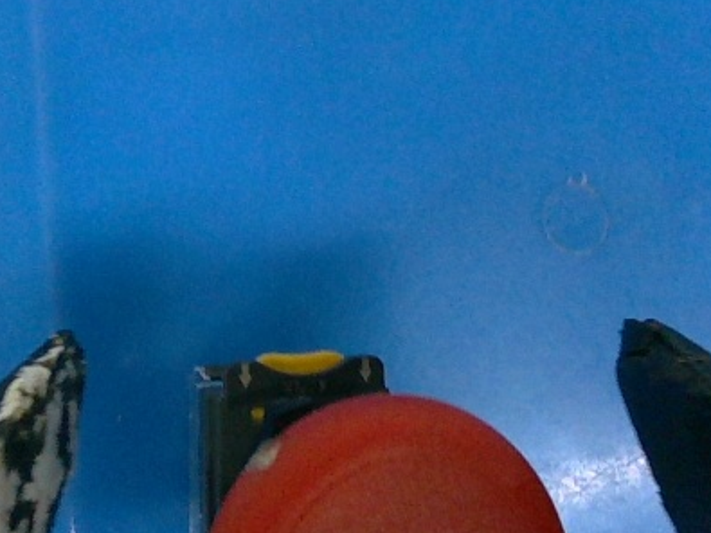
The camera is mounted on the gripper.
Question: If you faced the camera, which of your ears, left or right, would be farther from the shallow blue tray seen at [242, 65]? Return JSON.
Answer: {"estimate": "left"}

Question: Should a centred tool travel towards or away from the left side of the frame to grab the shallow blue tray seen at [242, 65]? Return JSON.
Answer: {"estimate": "towards"}

